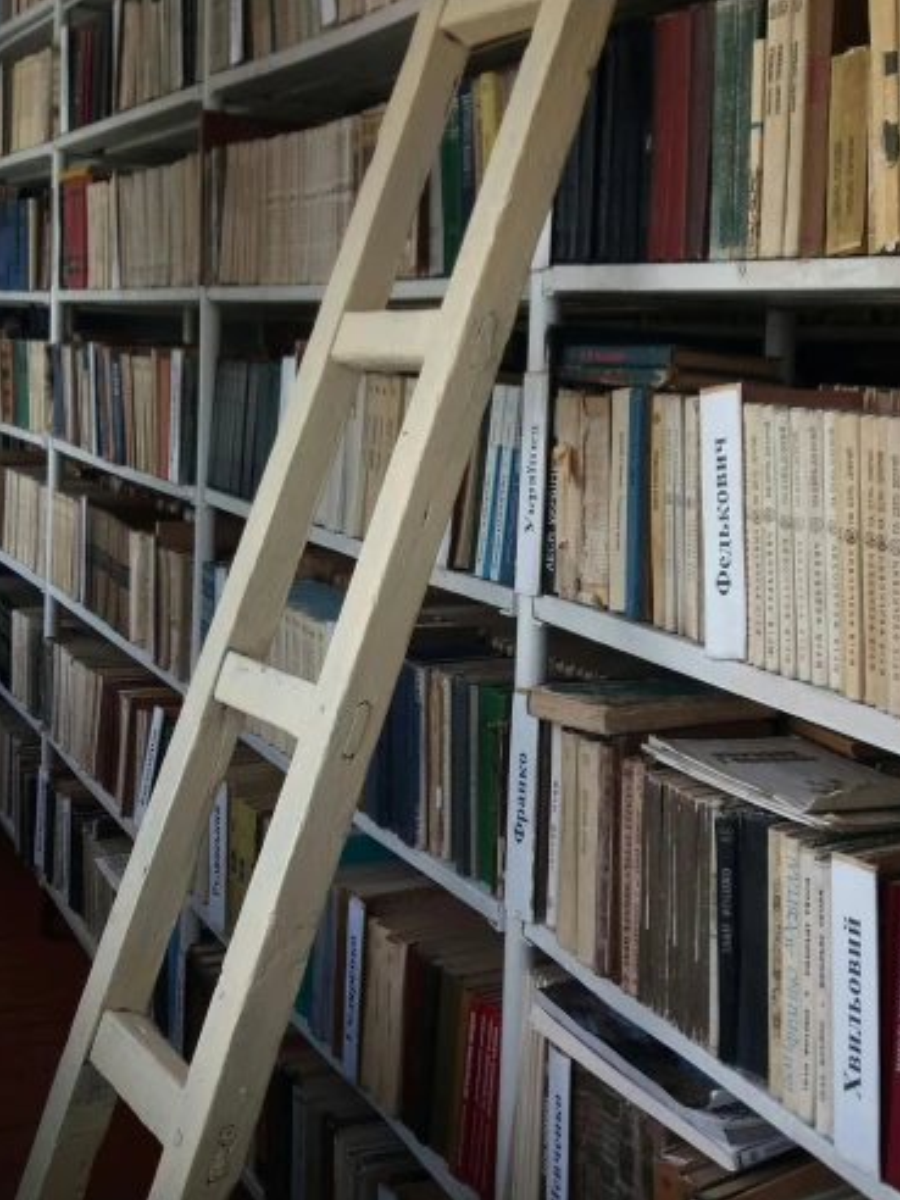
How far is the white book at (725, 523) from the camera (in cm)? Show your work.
Edges: (720, 386), (725, 660)
Actual span ≈ 24.5 cm
Span in the image = sqrt((725 - 720)^2 + (660 - 386)^2) = 274 px
Focal length ≈ 1420 px
Distance from the camera = focal length * actual span / span in the image = 1420 * 24.5 / 274 = 127.0 cm
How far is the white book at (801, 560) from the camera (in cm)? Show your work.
Edges: (801, 407), (801, 680)
Actual span ≈ 22.9 cm
Span in the image = 680 - 407 = 273 px
Distance from the camera = focal length * actual span / span in the image = 1420 * 22.9 / 273 = 119.1 cm
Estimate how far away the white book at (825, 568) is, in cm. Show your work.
Edges: (823, 411), (823, 686)
Actual span ≈ 22.5 cm
Span in the image = 686 - 411 = 275 px
Distance from the camera = focal length * actual span / span in the image = 1420 * 22.5 / 275 = 116.2 cm
